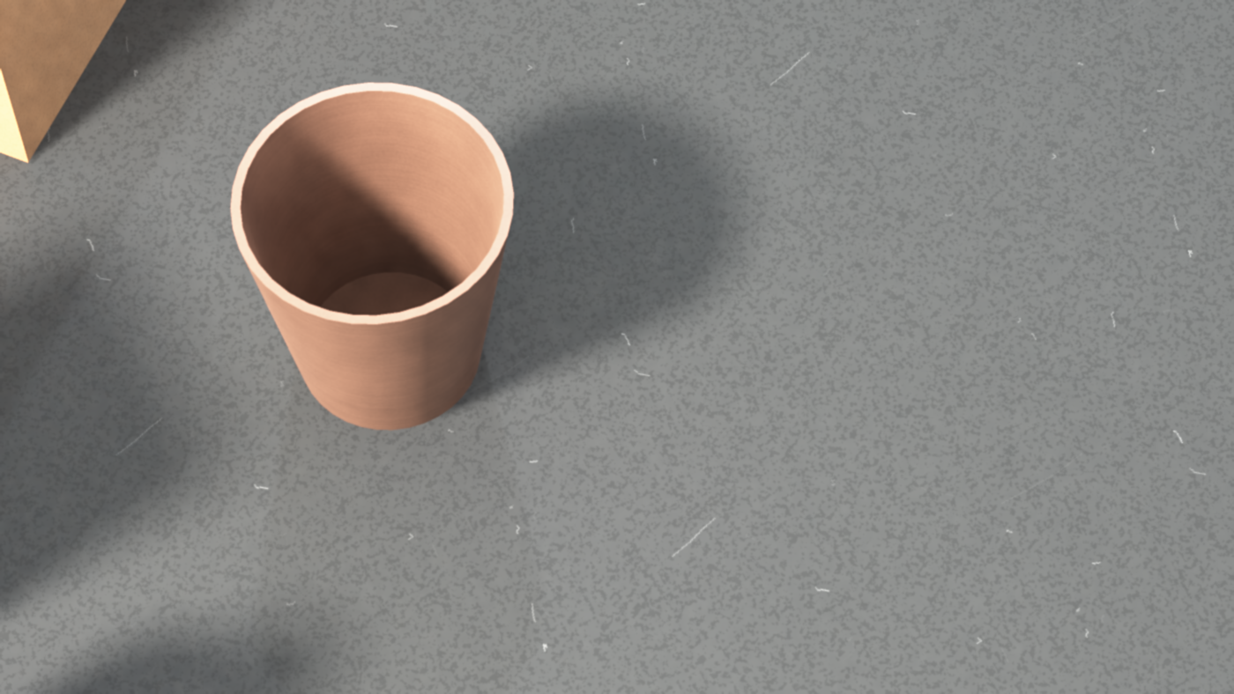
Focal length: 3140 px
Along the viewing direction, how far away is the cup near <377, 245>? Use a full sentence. From where the picture was taken, the cup near <377, 245> is about 1081 mm away.
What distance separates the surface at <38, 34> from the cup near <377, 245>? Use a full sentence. The cup near <377, 245> lies at a distance from the surface at <38, 34> of about 139 mm.
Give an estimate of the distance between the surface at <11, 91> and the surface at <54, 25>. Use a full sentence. The segment joining the surface at <11, 91> and the surface at <54, 25> has a length of 31 mm.
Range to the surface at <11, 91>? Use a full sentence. The estimated depth of the surface at <11, 91> from the camera is 1082 mm.
